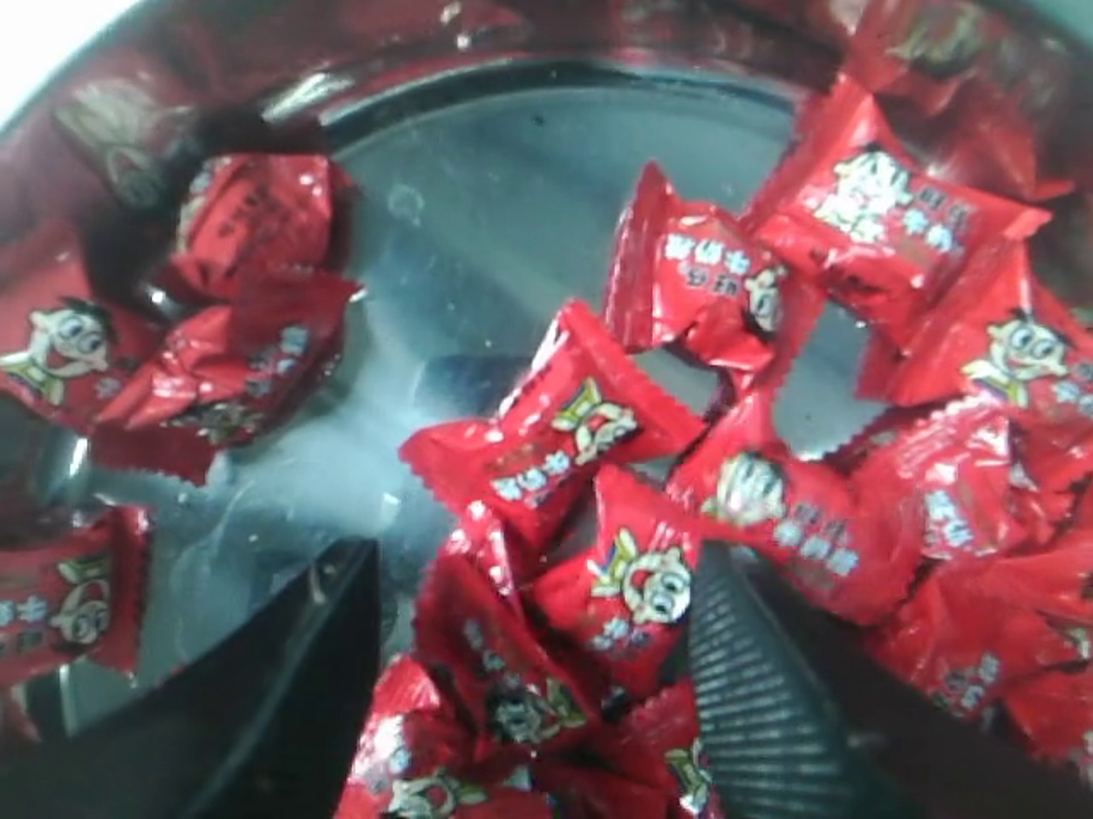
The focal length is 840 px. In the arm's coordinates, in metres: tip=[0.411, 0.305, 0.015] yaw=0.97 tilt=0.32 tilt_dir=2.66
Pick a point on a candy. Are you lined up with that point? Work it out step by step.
Candy: at (586, 410)
Spot straight below the gripper: (541, 585)
Gap right in the image ≈ 0.006 m
Gap up in the image ≈ 0.026 m
Image right, in the arm's axes = (cos(yaw), sin(yaw)) = (cos(0.97), sin(0.97)) = (0.565, 0.825)
Image up, in the arm's axes = (-sin(yaw), cos(yaw)) = (-0.825, 0.565)
Move = gap right × image right + gap up × image up = 0.006 × (0.565, 0.825) + 0.026 × (-0.825, 0.565) = (-0.018, 0.020) m
New position = tip + move = (0.411, 0.305) + (-0.018, 0.020) = (0.393, 0.325) m
Distance to move = √((-0.018)² + 0.020²) = 0.027 m
Lined up (within 0.02 m)? 0.027 ≥ 0.02, so no
